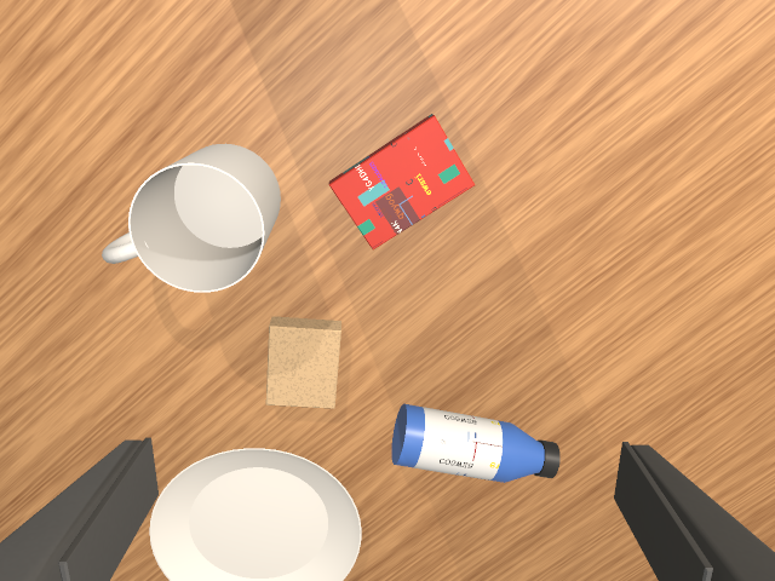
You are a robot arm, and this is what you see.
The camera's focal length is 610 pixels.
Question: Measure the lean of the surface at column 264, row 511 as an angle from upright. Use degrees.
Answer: 90

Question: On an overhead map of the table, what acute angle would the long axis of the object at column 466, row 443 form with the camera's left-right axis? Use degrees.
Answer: 14

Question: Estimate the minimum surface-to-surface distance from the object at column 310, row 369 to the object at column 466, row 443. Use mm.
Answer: 56

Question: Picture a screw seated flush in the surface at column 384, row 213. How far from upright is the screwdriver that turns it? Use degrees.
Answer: 0

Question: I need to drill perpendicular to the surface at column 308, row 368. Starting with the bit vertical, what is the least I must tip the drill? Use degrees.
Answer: 0

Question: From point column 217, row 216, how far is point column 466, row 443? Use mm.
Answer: 259

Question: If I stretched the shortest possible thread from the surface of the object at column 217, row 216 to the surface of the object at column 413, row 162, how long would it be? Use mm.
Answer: 37

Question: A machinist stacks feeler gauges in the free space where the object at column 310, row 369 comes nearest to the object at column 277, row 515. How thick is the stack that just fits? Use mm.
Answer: 42

